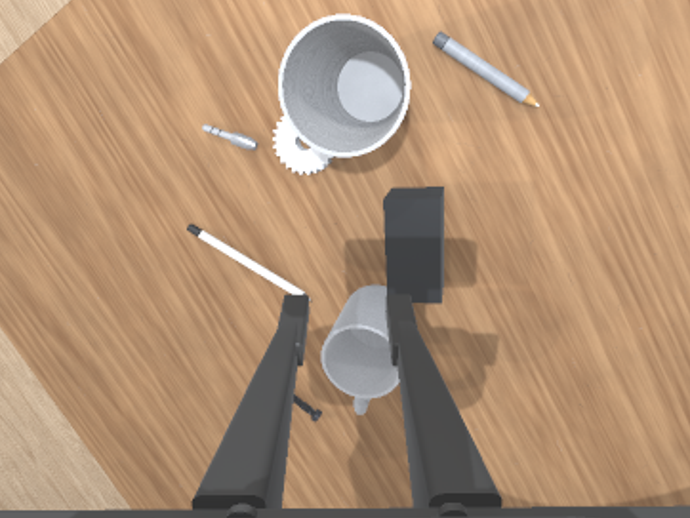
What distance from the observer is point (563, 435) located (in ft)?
1.444

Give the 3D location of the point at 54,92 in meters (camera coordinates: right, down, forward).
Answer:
(-0.278, -0.160, 0.445)

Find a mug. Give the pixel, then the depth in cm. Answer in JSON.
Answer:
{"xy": [361, 349], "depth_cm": 44.3}

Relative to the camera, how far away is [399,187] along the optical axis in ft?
1.296

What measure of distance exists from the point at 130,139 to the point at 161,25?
11.0cm

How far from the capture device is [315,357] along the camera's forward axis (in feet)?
1.568

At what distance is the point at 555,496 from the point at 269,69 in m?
0.479

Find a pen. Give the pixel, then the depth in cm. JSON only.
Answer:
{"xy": [485, 69], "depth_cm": 33.8}

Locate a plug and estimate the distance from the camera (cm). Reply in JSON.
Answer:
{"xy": [233, 138], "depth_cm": 40.5}

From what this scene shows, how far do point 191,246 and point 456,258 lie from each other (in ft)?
0.843

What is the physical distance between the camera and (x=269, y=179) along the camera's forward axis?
0.423 meters

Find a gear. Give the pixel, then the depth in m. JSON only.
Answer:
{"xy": [298, 153], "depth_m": 0.395}

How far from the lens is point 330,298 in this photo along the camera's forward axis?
45.0 centimetres

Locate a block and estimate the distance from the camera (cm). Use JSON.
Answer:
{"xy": [414, 242], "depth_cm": 36.3}

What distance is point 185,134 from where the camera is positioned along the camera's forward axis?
0.427 metres

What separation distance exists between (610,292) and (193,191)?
0.379 meters

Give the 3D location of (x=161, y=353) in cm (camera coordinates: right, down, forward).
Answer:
(-20.2, 10.3, 52.7)

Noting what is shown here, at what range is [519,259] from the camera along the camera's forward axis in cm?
39.3

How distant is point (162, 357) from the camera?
1.732ft

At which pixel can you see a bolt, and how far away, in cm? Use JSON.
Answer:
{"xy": [307, 408], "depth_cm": 49.2}
